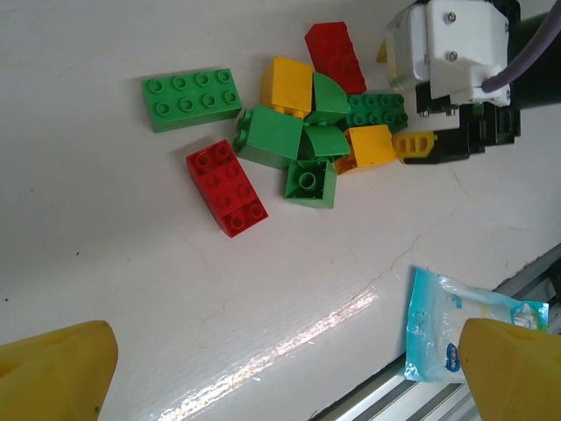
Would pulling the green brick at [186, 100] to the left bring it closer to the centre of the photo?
No.

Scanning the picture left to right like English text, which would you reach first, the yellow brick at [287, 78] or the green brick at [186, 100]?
The green brick.

